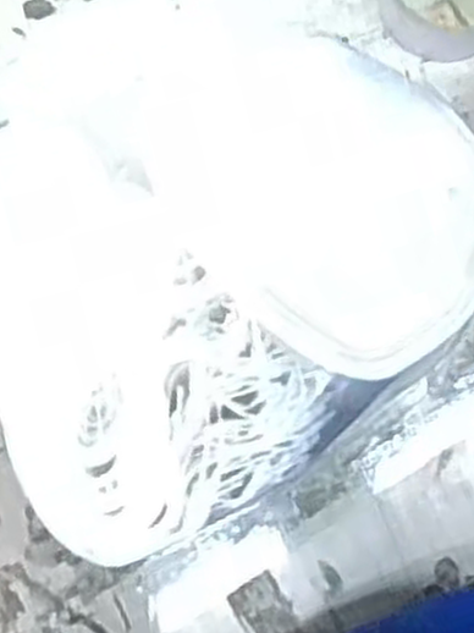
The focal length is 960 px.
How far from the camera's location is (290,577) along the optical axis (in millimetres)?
578

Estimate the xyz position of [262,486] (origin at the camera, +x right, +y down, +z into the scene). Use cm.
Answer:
(0.9, 5.5, 32.9)

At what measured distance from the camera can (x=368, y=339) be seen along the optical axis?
0.321 m

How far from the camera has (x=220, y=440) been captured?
32.8cm

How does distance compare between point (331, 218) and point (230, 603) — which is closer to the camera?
point (331, 218)

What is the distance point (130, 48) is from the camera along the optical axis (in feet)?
2.066

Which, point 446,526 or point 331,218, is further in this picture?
point 446,526

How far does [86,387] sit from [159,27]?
0.373 metres

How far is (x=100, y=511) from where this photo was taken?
0.323 metres

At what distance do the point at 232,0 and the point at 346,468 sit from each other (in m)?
0.313

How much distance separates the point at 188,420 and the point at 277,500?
0.269 meters

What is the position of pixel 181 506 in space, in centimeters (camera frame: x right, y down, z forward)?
(-1.7, 6.0, 32.3)

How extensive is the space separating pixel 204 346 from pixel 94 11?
1.246ft

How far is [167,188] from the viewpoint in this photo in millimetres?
337

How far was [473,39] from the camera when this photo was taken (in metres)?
0.608

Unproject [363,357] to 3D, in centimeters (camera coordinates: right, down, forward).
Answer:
(4.2, 1.3, 31.9)

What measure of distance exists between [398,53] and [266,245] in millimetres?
338

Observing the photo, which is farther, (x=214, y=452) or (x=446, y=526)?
(x=446, y=526)

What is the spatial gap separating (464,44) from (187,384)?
15.12 inches

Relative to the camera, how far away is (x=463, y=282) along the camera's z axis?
0.323 m

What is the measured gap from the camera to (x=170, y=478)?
1.064 ft
